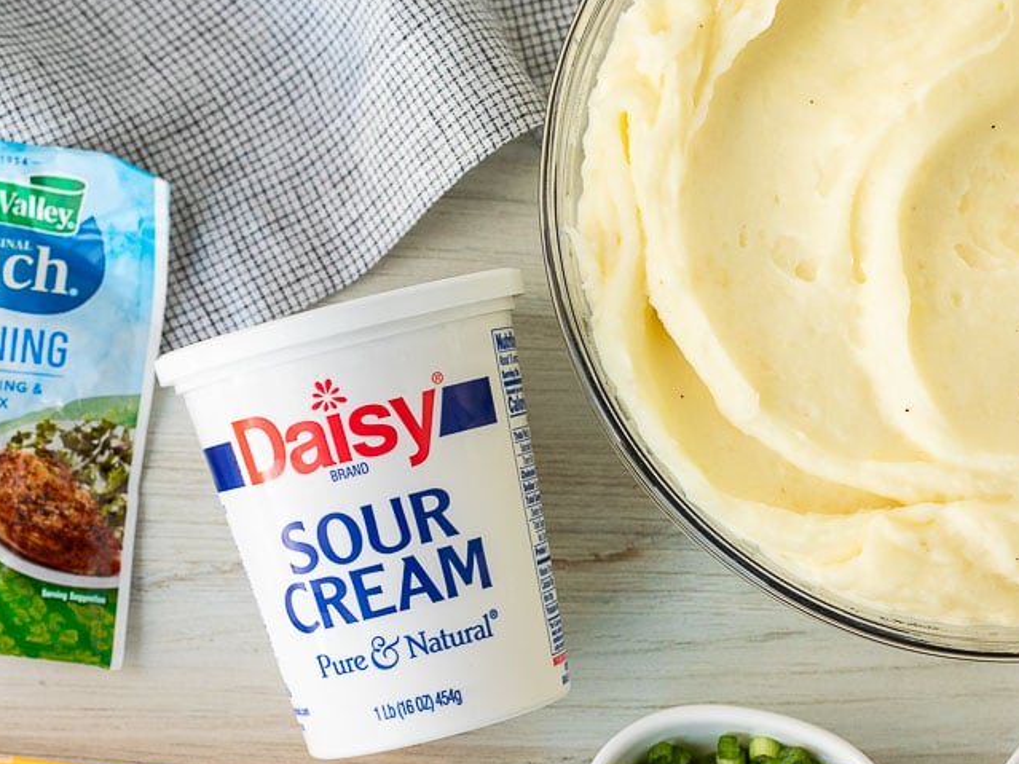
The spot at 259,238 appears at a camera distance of 57 centimeters.
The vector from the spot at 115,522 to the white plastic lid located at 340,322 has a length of 12 centimeters.
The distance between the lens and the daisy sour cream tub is 51 centimeters.
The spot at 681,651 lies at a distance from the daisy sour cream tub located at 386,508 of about 11 centimeters.
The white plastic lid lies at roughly 50 centimeters from the camera.
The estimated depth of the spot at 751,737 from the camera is 55 centimeters.
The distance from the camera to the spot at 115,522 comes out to 57 centimeters.
